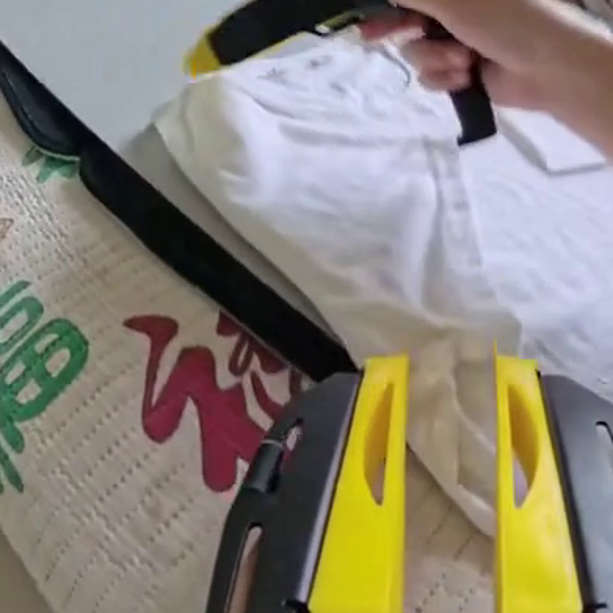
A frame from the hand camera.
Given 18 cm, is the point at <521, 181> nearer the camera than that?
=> No
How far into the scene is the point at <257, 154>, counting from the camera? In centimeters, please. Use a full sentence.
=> The point at <257, 154> lies at roughly 31 cm from the camera.
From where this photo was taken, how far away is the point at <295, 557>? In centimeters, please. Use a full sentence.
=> Along the camera's viewing axis, the point at <295, 557> is 7 cm out.
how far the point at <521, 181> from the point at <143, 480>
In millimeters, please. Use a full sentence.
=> The actual distance between the point at <521, 181> and the point at <143, 480> is close to 331 mm.
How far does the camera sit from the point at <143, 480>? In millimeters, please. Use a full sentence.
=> In camera coordinates, the point at <143, 480> has a depth of 186 mm.
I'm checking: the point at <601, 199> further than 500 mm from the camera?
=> No
